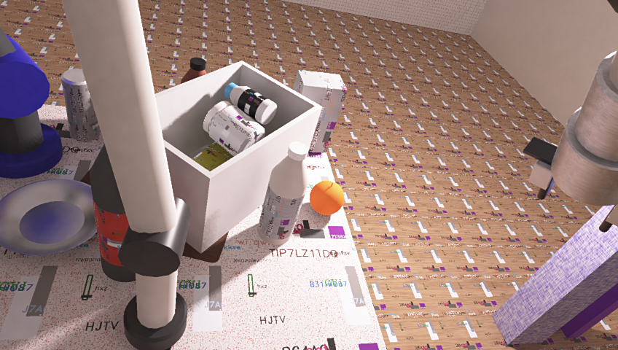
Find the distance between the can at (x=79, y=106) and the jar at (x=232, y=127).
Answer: 28.2 centimeters
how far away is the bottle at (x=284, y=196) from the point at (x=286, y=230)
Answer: 8.6 centimeters
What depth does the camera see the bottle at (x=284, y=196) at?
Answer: 65.5 centimeters
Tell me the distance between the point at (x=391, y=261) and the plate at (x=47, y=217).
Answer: 149.1 centimeters
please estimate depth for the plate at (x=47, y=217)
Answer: 65.4 centimeters
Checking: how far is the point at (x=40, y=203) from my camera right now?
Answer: 67.0 centimeters
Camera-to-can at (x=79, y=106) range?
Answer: 74.9 centimeters
